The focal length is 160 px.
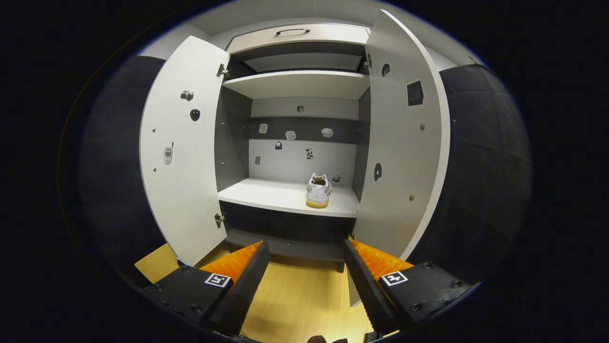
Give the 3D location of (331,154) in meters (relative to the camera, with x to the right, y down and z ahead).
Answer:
(0.117, -0.104, 0.664)

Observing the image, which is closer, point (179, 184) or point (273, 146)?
point (179, 184)

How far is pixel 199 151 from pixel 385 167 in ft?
1.548

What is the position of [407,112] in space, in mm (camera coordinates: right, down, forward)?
(149, -104, 168)

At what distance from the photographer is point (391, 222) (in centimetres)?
20.5

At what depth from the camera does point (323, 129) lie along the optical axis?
2.109 feet

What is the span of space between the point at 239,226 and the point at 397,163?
0.658m

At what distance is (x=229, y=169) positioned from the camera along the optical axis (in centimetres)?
55.4

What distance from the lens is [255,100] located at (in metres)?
0.646

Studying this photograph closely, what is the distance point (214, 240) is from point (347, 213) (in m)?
0.472

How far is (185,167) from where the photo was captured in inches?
12.34

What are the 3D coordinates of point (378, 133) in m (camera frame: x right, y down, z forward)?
(0.165, -0.108, 0.309)

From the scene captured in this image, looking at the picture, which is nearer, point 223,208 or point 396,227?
point 396,227

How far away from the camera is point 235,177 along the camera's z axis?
60.6cm

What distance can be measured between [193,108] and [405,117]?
1.567 ft

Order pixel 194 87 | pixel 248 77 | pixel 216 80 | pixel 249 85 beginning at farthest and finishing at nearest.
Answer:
1. pixel 249 85
2. pixel 248 77
3. pixel 216 80
4. pixel 194 87

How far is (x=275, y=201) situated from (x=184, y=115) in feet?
1.321

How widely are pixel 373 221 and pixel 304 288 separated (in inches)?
15.89

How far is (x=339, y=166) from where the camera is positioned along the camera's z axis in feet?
2.197

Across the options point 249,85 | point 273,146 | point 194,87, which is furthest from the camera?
point 273,146

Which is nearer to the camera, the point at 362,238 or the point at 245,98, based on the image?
the point at 362,238

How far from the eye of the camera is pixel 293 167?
0.702 metres

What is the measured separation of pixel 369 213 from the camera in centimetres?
31.8
